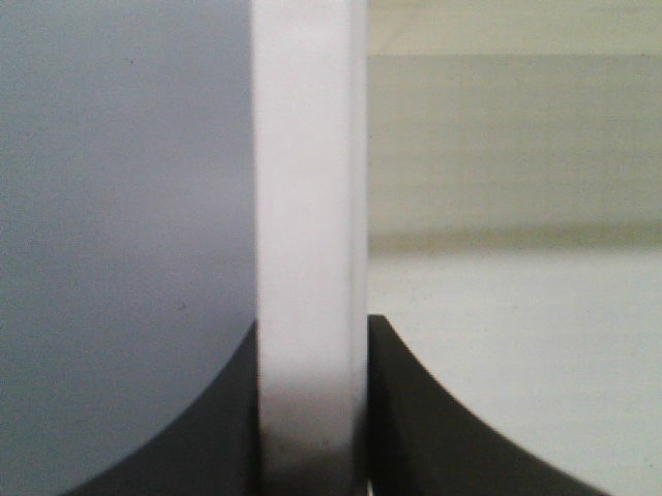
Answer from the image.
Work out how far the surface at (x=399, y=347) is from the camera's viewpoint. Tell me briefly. 10.3 cm, roughly.
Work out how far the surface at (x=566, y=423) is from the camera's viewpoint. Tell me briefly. 28.2 cm, roughly.
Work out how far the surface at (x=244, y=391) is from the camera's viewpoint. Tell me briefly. 8.4 cm, roughly.
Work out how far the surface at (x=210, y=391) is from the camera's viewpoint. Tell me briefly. 8.9 cm, roughly.
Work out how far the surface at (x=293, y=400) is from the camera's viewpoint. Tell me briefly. 8.2 cm, roughly.
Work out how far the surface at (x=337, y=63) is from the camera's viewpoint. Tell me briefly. 8.5 cm, roughly.
